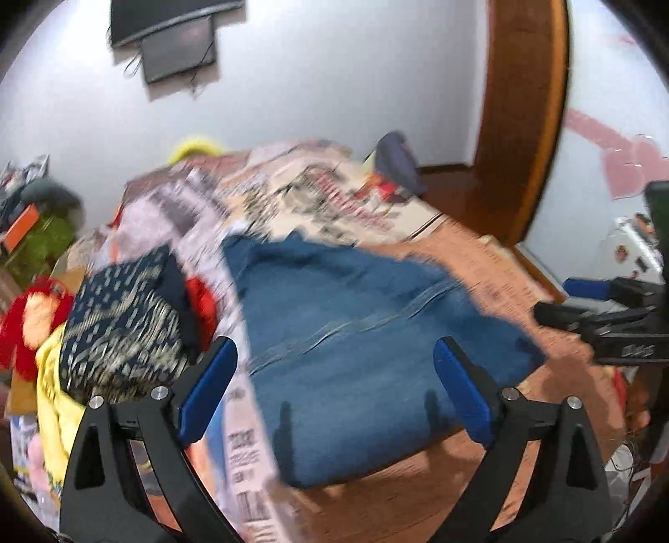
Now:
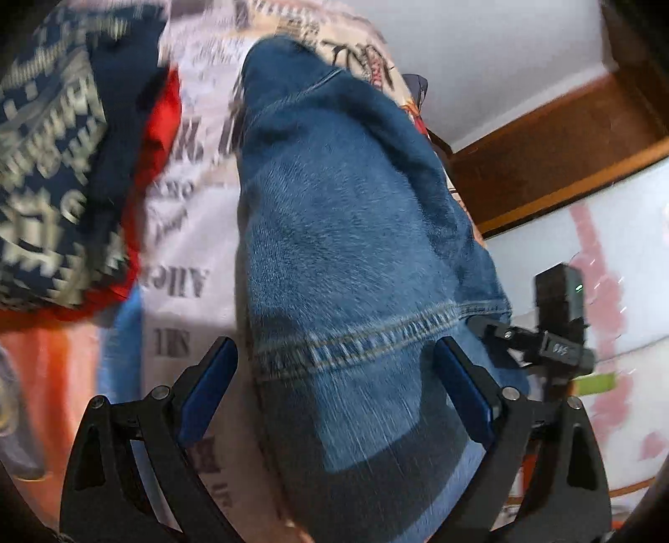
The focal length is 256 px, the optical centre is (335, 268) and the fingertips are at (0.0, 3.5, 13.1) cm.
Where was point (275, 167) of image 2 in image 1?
[247, 305]
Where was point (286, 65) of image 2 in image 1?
[234, 253]
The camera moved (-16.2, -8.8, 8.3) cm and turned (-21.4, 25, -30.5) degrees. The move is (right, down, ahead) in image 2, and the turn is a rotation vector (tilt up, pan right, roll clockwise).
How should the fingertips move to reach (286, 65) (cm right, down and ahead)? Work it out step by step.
In image 1: (234, 253)
Lens distortion: noticeable, but triangulation still works here
With the camera's turn undone = (234, 253) rotated by (21.4, -25, 30.5) degrees = (105, 6)
Disparity in x = 105 - 286 = -181 px
Pixels from centre = 105 - 335 = -230 px
Depth = (focal length × move right - pixels from centre × move ahead) / disparity = (256 × (-16.2) - (-230) × 8.3) / (-181) = (-4147.2 - (-1909)) / (-181) = -2238.2 / (-181) = 12.4 cm
Right of the camera ≈ -3.1 cm
Down from the camera ≈ -13.1 cm
From the fingertips = (right, down, depth) - fingertips = (-3.1, -13.1, 12.4) - (0.0, 3.5, 13.1) = (-3.1, -16.6, -0.7) cm
Would closing now pinch that exact spot? no
